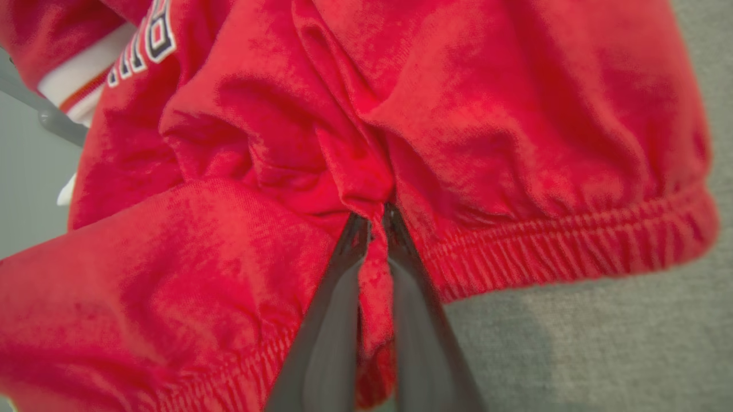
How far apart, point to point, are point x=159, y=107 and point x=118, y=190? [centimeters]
4.0 centimeters
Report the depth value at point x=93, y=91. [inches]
4.3 inches
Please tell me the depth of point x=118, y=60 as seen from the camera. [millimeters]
102 millimeters
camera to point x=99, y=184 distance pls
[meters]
0.109 meters
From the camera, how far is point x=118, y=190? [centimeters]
11.3 centimeters
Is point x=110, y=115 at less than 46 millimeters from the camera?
Nope
